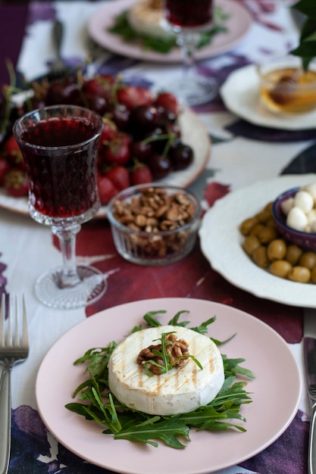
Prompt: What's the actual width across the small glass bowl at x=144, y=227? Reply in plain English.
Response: Roughly 8.5 cm.

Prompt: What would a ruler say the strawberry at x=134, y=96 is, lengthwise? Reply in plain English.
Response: It measures roughly 4.0 cm.

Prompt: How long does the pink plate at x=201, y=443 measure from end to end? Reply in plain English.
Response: 20.3 cm end to end.

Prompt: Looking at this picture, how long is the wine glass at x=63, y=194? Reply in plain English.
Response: 17.9 cm or so.

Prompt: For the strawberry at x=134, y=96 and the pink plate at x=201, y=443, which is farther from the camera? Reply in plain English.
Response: It would be the strawberry.

